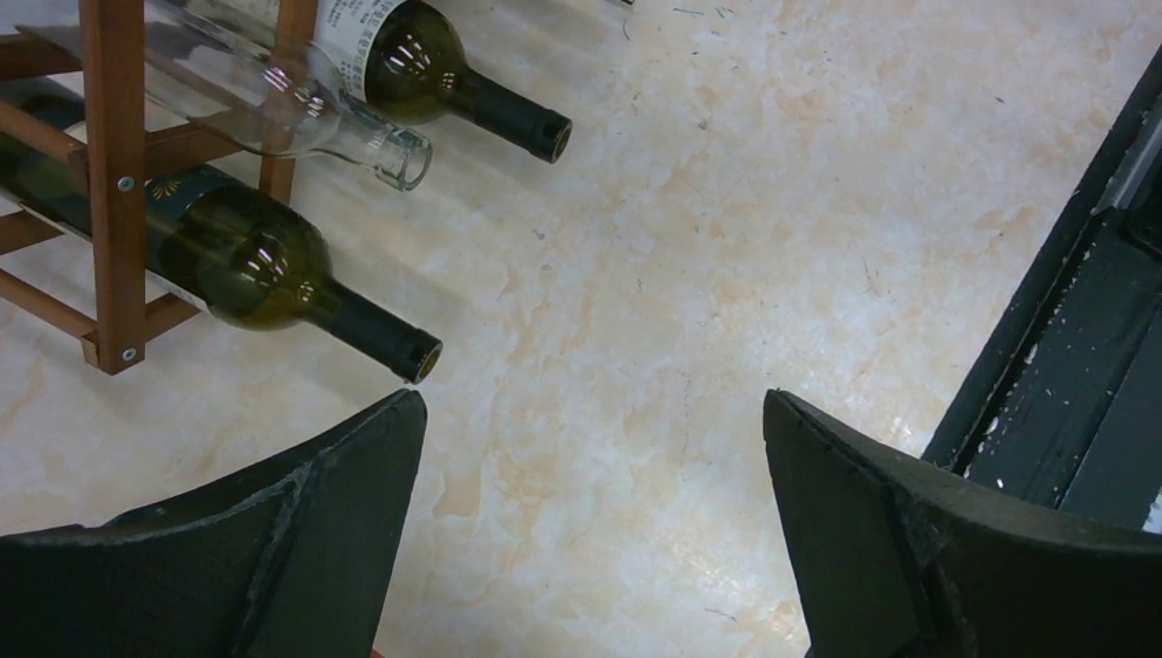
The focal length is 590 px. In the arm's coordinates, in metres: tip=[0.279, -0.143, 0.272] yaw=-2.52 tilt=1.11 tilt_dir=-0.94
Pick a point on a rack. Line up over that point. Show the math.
Rack: at (126, 156)
Where the gripper would land: (596, 450)
Error right in the picture ~ -0.208 m
Error up in the picture ~ 0.120 m
Picture right, in the arm's axes = (cos(yaw), sin(yaw)) = (cos(-2.52), sin(-2.52)) = (-0.813, -0.582)
Picture up, in the arm's axes = (-sin(yaw), cos(yaw)) = (0.582, -0.813)
Move = error right * picture right + error up * picture up = -0.208 * (-0.813, -0.582) + 0.120 * (0.582, -0.813) = (0.239, 0.023) m
New position = tip + move = (0.279, -0.143) + (0.239, 0.023) = (0.518, -0.120) m
Distance to move = sqrt(0.239**2 + 0.023**2) = 0.240 m
Lined up already (within 0.02 m)? 0.240 >= 0.02, so no
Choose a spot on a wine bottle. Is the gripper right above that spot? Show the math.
Wine bottle: at (236, 252)
Where the gripper would land: (596, 450)
Error right in the picture ~ -0.191 m
Error up in the picture ~ 0.097 m
Picture right, in the arm's axes = (cos(yaw), sin(yaw)) = (cos(-2.52), sin(-2.52)) = (-0.813, -0.582)
Picture up, in the arm's axes = (-sin(yaw), cos(yaw)) = (0.582, -0.813)
Move = error right * picture right + error up * picture up = -0.191 * (-0.813, -0.582) + 0.097 * (0.582, -0.813) = (0.212, 0.032) m
New position = tip + move = (0.279, -0.143) + (0.212, 0.032) = (0.491, -0.111) m
Distance to move = sqrt(0.212**2 + 0.032**2) = 0.214 m
Lined up (within 0.02 m)? 0.214 >= 0.02, so no
